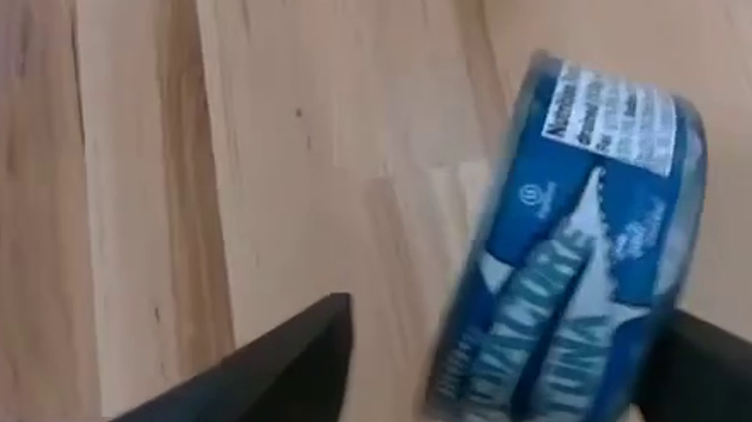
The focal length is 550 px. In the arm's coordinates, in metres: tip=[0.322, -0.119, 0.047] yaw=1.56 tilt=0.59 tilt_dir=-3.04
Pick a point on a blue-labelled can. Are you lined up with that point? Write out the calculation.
Blue-labelled can: at (581, 254)
Spot straight below the gripper: (493, 320)
Offset right in the picture ≈ 0.012 m
Offset up in the picture ≈ 0.007 m
Picture right, in the arm's axes = (cos(yaw), sin(yaw)) = (cos(1.56), sin(1.56)) = (0.011, 1.000)
Picture up, in the arm's axes = (-sin(yaw), cos(yaw)) = (-1.000, 0.011)
Move = offset right × picture right + offset up × picture up = 0.012 × (0.011, 1.000) + 0.007 × (-1.000, 0.011) = (-0.007, 0.012) m
Goal = tip + move = (0.322, -0.119) + (-0.007, 0.012) = (0.315, -0.107) m
Length of the move = √((-0.007)² + 0.012²) = 0.014 m
Lined up (within 0.02 m)? 0.014 < 0.02, so yes
